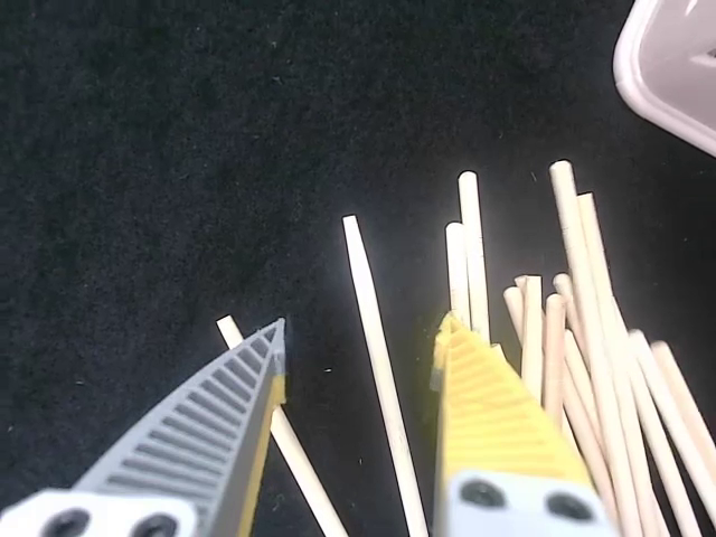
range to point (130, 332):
0.15 meters
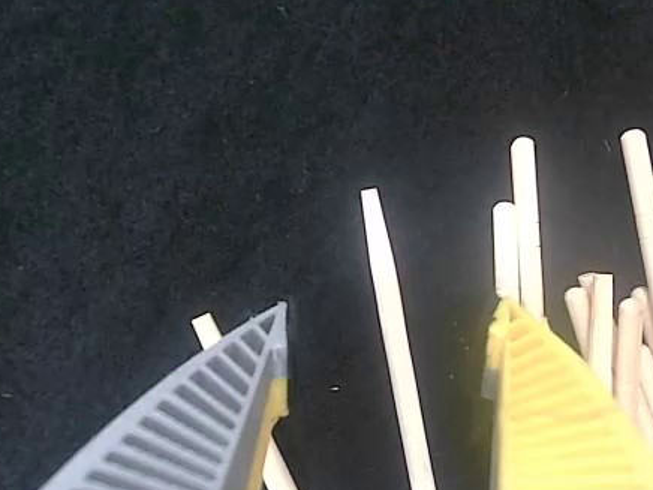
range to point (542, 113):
0.17 meters
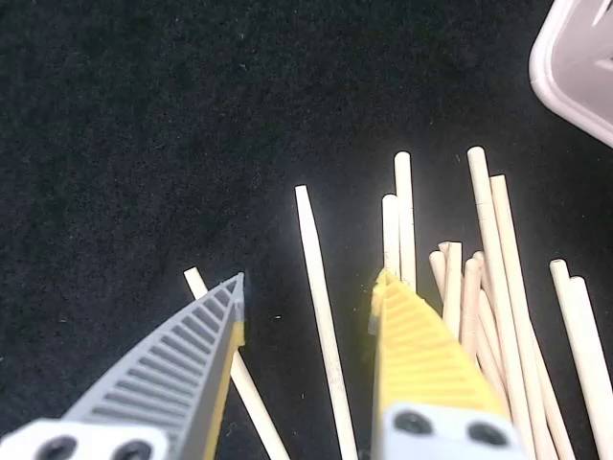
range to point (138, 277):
0.15 meters
